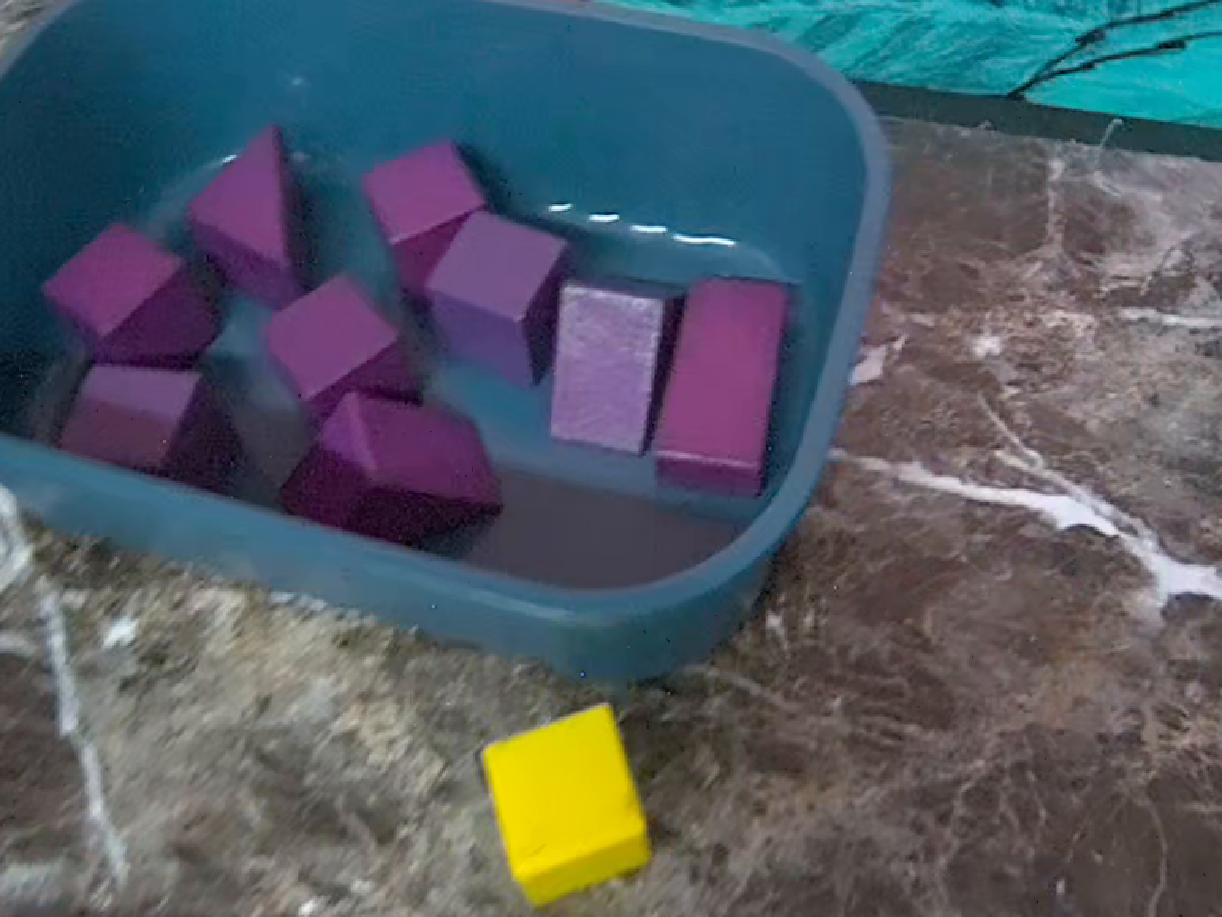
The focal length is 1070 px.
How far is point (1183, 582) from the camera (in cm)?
27.6
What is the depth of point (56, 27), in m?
0.30
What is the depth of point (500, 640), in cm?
24.3
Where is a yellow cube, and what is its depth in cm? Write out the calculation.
Location: (565, 802)
Edge pixels: (498, 828), (637, 786)
Apparent size = sqrt((637 - 498)^2 + (828 - 786)^2) = 145 px
True size ≈ 3.1 cm
Depth = focal length * true size / apparent size = 1070 * 3.1 / 145 = 22.9 cm
